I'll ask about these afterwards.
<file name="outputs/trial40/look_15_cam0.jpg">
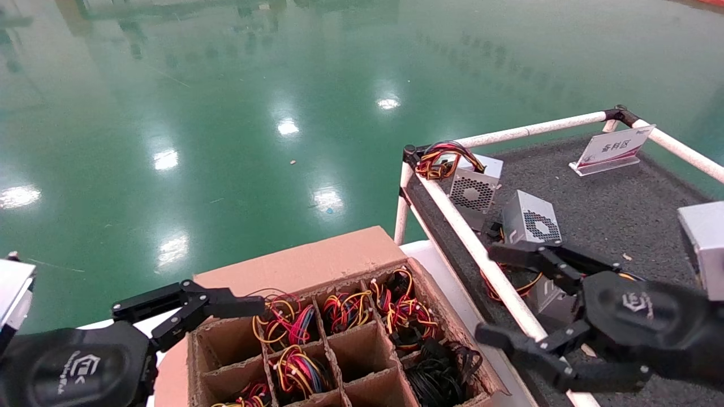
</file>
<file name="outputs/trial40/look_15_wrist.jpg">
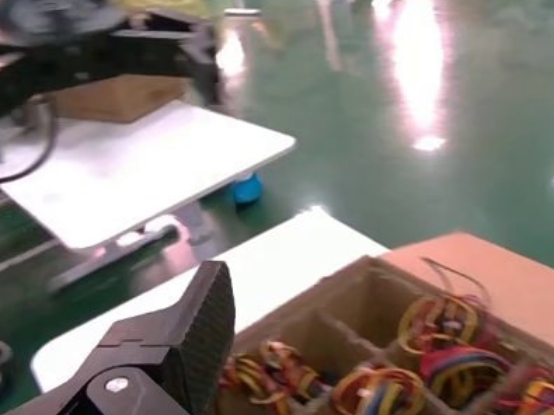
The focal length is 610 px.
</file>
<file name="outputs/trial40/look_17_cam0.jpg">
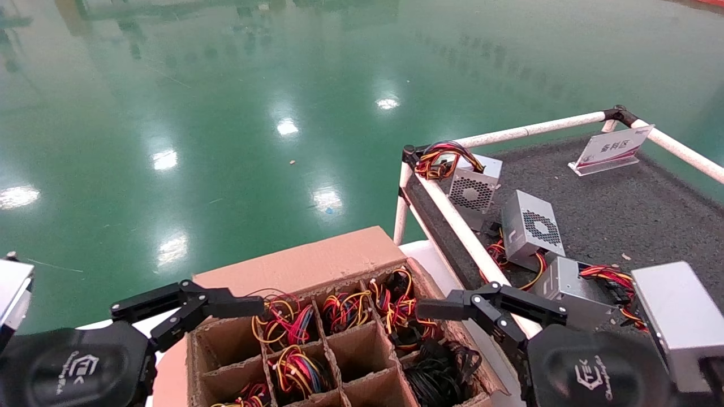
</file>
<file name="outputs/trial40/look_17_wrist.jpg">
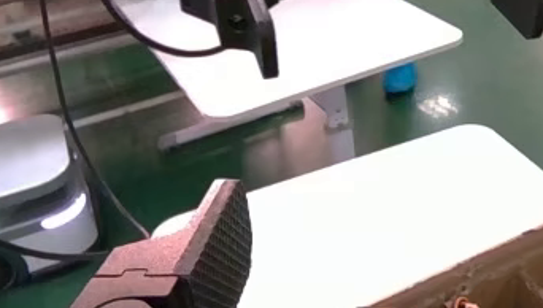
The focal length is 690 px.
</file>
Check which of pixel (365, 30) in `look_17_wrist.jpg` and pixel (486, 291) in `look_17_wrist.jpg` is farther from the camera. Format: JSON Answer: {"result": "pixel (365, 30) in `look_17_wrist.jpg`"}
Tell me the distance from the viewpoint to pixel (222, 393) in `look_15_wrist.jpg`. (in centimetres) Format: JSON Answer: {"result_cm": 51.6}
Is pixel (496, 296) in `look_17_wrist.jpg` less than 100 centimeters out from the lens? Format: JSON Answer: {"result": true}
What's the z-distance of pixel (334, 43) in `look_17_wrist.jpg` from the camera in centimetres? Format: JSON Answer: {"result_cm": 157.8}
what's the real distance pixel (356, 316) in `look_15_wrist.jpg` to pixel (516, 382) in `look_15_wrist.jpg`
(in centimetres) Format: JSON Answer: {"result_cm": 20.3}
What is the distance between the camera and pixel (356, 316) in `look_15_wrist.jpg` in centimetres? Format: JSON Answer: {"result_cm": 60.0}
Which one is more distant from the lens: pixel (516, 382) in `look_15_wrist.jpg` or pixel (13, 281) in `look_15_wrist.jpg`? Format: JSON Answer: {"result": "pixel (13, 281) in `look_15_wrist.jpg`"}
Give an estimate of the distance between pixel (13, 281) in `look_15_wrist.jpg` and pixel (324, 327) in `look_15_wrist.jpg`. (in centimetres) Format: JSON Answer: {"result_cm": 211.7}
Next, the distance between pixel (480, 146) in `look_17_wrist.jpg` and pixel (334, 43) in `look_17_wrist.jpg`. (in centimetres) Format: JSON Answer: {"result_cm": 53.3}
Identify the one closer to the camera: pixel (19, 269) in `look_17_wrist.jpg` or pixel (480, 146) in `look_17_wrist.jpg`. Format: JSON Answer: {"result": "pixel (480, 146) in `look_17_wrist.jpg`"}
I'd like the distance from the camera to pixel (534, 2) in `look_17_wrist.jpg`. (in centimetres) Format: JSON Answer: {"result_cm": 25.9}
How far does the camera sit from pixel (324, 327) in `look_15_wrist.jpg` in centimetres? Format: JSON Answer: {"result_cm": 56.7}
